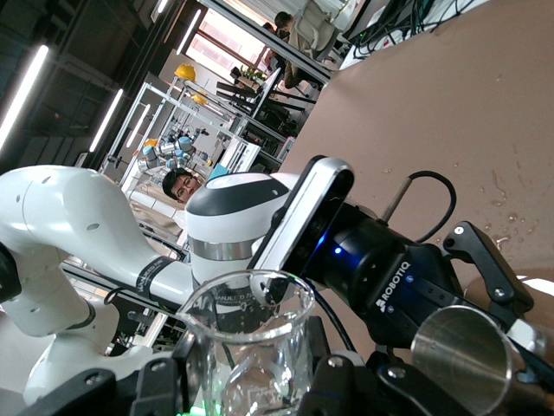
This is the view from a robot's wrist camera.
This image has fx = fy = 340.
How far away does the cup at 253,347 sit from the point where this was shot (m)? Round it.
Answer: 0.13 metres
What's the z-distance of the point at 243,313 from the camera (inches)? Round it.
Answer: 6 inches
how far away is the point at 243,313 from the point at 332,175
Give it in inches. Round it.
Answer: 3 inches
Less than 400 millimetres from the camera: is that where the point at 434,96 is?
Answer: No
